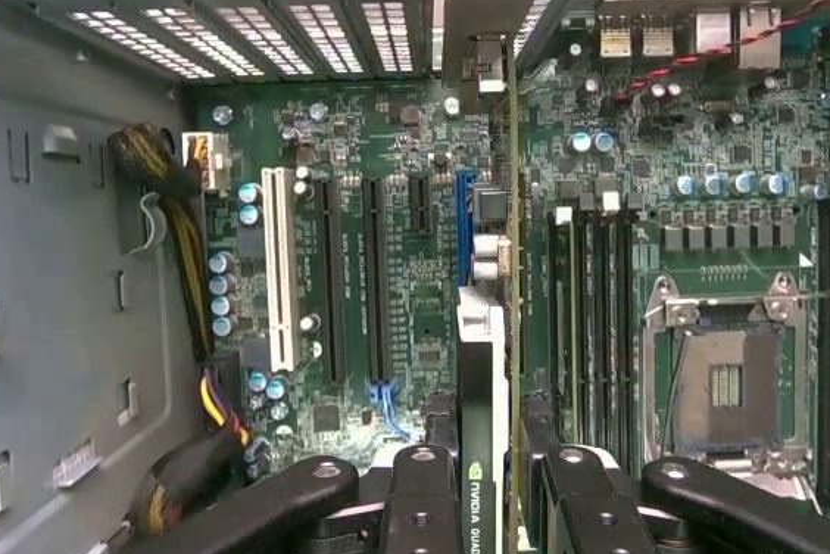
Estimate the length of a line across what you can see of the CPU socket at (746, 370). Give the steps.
Real size ≈ 7.8 cm
Opposite edges: (642, 373), (806, 369)
Apparent size = √((806 − 642)² + (373 − 369)²) = 164 px
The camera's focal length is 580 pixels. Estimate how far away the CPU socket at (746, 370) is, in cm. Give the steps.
Depth = focal length × real size / apparent size = 580 × 7.8 / 164 = 27.6 cm
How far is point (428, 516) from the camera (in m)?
0.086
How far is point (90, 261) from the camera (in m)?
0.183
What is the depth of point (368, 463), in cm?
26.2
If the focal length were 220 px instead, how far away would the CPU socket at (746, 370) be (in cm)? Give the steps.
Depth = focal length × real size / apparent size = 220 × 7.8 / 164 = 10.5 cm
